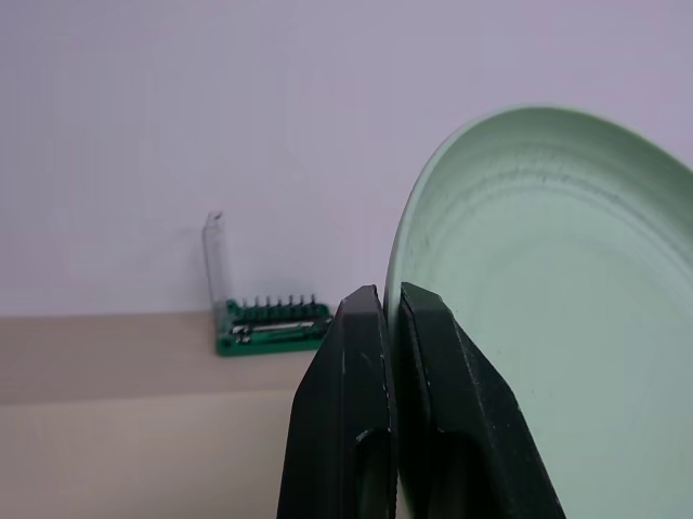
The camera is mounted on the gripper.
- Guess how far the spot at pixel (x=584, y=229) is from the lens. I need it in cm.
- 16.1 cm
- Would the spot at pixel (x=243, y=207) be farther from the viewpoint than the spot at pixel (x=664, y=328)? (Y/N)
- Y
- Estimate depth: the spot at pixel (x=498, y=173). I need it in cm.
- 14.7 cm
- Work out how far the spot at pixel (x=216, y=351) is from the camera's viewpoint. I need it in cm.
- 53.6 cm
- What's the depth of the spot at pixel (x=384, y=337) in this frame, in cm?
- 7.2 cm
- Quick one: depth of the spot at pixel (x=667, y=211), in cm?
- 17.8 cm
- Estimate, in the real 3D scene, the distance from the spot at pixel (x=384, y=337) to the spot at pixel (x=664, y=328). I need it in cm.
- 15.2 cm
